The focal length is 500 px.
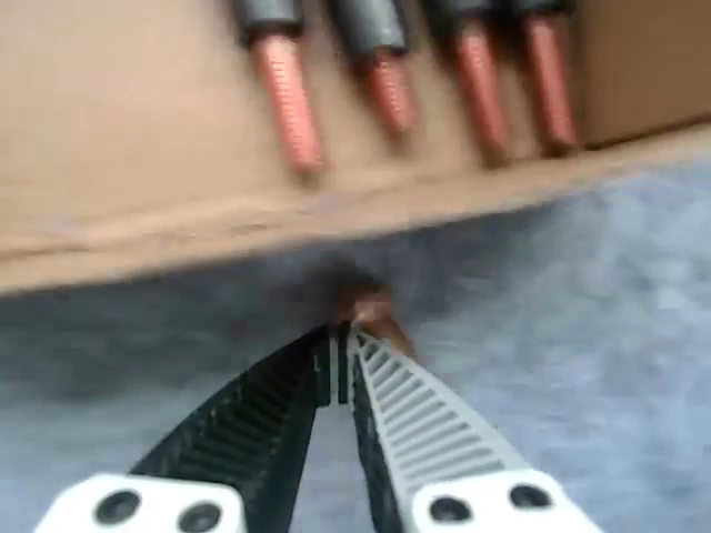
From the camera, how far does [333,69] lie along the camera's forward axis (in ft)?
0.405

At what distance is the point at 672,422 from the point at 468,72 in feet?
0.389

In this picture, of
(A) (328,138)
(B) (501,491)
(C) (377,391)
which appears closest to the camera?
(B) (501,491)

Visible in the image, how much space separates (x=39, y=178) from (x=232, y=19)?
0.057 m

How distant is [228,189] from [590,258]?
0.099m

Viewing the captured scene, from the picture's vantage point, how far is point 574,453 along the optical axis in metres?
0.148

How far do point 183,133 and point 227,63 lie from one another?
19 mm

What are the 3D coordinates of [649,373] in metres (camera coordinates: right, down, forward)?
(0.088, 0.033, 0.147)

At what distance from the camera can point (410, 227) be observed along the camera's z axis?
0.437ft

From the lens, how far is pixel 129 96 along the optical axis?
0.380 feet

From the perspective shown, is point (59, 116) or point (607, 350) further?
point (607, 350)

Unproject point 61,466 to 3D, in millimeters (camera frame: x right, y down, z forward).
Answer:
(-74, 53, 131)

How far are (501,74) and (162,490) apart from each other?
120mm

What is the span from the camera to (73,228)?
0.386 ft

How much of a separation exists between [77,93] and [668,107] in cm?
13.0

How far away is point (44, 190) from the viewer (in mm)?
116

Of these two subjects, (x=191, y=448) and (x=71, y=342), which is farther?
(x=71, y=342)

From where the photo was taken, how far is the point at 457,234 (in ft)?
0.442

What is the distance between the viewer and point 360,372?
10.9cm

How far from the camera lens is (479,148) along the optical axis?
0.131 metres

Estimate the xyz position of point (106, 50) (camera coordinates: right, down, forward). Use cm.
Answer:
(-5.4, -4.7, 11.4)

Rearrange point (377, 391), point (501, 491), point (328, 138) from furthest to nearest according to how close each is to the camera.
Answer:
1. point (328, 138)
2. point (377, 391)
3. point (501, 491)
